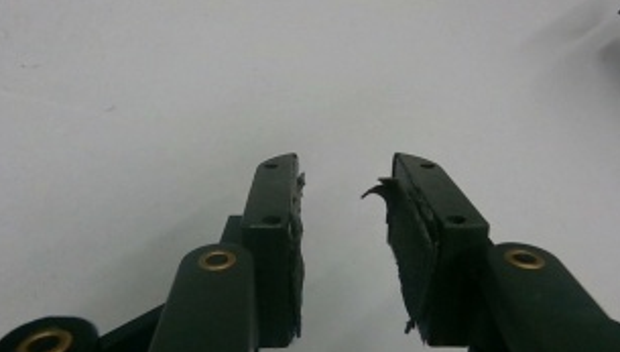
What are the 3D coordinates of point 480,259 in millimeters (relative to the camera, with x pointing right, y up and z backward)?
(30, -15, -76)

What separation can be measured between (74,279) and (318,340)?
0.071 meters

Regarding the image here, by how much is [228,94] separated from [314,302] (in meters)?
0.084

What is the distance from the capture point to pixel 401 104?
0.186 metres

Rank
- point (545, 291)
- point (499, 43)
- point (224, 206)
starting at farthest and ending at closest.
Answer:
point (499, 43), point (224, 206), point (545, 291)

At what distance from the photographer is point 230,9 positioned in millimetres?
194

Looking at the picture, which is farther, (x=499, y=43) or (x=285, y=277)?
(x=499, y=43)

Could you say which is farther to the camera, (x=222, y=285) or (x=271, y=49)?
(x=271, y=49)

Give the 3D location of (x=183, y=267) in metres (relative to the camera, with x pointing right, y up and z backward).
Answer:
(-0.021, -0.015, -0.073)

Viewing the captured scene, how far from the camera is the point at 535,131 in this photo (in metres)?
0.196

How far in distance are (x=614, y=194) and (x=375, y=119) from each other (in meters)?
0.109

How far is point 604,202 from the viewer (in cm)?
18.3

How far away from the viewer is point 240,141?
0.159 m

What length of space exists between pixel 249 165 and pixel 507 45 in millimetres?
152

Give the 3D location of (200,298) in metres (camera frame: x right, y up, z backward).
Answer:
(-0.017, -0.018, -0.066)

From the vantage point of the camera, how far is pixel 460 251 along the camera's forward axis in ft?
0.255

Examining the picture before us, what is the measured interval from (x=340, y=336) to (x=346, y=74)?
0.108 meters

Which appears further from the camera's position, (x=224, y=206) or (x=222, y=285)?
(x=224, y=206)

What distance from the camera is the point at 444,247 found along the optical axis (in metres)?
0.078

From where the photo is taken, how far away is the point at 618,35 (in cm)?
25.3

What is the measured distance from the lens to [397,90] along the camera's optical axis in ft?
0.622

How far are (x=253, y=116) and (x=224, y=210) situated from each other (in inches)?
1.59

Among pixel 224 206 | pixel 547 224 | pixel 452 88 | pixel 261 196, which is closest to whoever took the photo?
pixel 261 196
